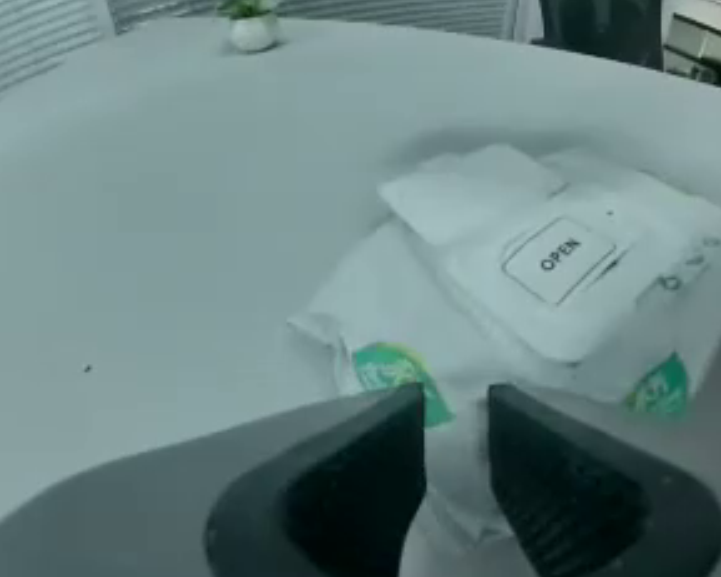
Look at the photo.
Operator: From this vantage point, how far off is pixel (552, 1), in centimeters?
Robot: 82.4
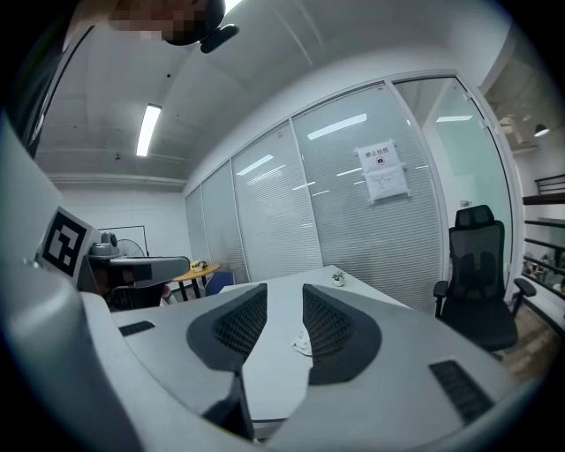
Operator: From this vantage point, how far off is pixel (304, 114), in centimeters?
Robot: 127.2
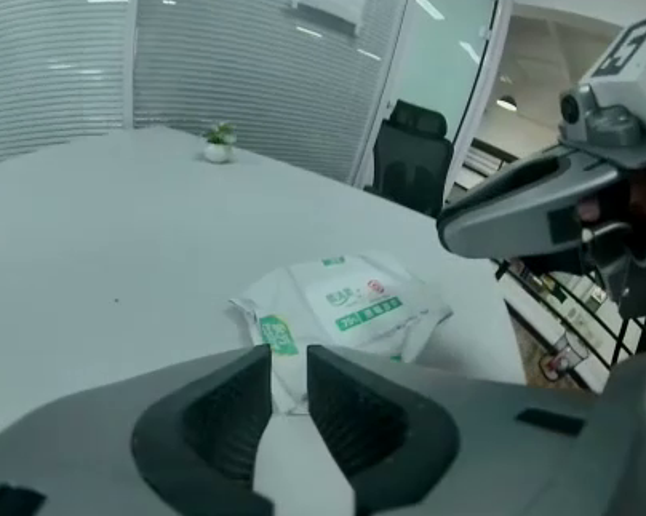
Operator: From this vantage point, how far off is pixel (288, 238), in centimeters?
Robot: 32.6
